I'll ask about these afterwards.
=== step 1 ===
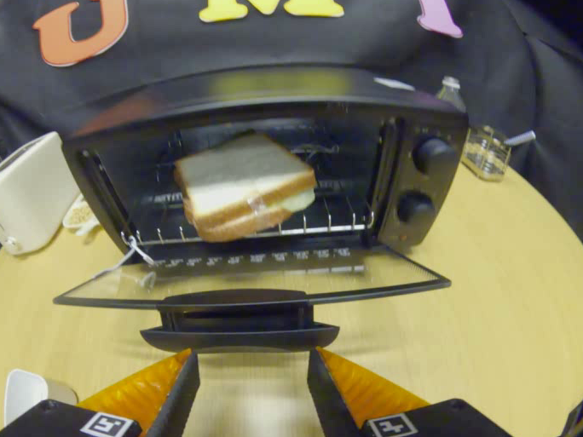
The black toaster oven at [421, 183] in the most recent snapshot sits 21.8 centimeters from the camera.
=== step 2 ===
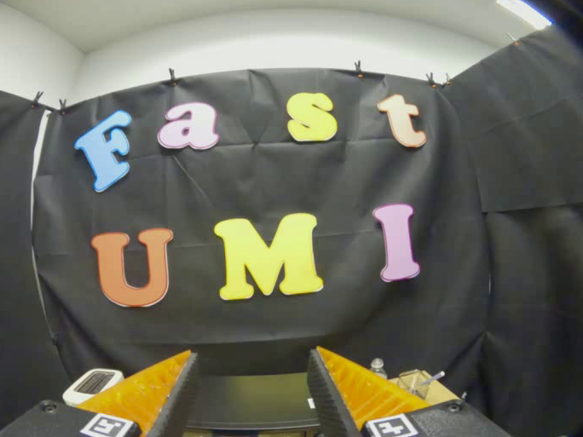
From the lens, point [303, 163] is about 94.9 centimeters away.
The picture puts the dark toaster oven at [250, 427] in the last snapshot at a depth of 34.3 centimeters.
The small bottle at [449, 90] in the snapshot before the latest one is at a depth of 34.1 centimeters.
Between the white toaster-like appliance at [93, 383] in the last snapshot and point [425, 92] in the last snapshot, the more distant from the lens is point [425, 92] in the last snapshot.
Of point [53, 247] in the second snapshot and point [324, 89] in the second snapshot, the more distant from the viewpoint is point [324, 89] in the second snapshot.
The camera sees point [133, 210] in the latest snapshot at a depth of 84.7 centimeters.
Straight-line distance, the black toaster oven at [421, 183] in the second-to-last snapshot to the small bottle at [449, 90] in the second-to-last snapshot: 28.6 centimeters.
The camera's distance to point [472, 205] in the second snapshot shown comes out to 95.5 centimeters.
